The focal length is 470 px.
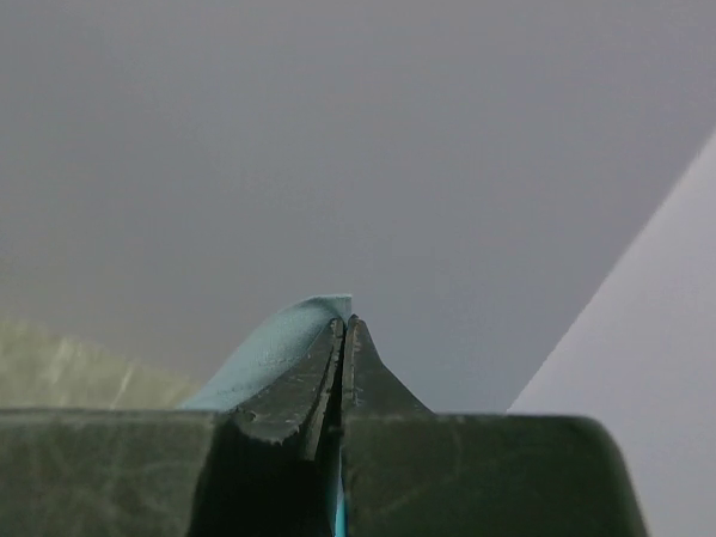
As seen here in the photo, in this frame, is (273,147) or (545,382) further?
(545,382)

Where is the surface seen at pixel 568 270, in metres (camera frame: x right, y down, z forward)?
(0.268, 0.003, 0.594)

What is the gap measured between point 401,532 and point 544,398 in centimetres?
68.0

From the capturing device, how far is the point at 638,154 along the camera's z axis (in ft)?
1.666

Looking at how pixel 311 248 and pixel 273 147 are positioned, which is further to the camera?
pixel 311 248

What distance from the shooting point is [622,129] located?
19.59 inches

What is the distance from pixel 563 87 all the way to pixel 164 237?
53.7cm

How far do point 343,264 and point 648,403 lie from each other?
384 millimetres

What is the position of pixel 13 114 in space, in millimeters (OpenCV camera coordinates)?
(-436, -195, 595)

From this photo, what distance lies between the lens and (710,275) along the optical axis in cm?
42.2

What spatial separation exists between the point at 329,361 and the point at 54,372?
82.0 centimetres

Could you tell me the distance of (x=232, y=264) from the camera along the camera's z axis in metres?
0.672

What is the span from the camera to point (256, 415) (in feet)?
0.249

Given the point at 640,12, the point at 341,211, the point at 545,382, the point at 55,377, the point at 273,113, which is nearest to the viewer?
the point at 640,12

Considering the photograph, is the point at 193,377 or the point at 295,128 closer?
the point at 295,128

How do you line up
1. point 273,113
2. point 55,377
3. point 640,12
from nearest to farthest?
point 640,12 < point 273,113 < point 55,377

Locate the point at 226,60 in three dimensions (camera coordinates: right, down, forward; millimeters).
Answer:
(-145, -229, 519)

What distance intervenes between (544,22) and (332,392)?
0.488 m

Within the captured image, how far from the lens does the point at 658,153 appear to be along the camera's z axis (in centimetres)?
50.4

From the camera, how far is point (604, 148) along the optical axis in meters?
0.509

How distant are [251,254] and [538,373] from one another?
44.7 cm

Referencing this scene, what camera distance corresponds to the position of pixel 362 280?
65.3 cm

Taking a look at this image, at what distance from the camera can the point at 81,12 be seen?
51.2 cm
